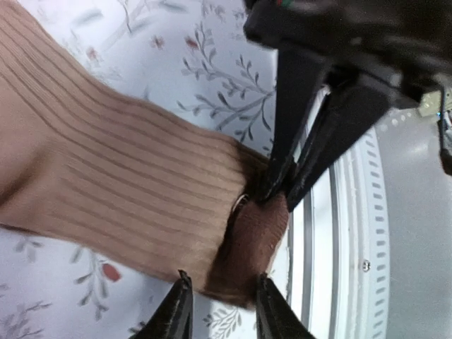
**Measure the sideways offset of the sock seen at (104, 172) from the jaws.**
Looks like 5.8 centimetres to the left.

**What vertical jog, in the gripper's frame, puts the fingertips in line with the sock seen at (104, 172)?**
Move 3.9 centimetres up.

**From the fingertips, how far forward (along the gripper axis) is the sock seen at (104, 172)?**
Something like 3.1 centimetres.

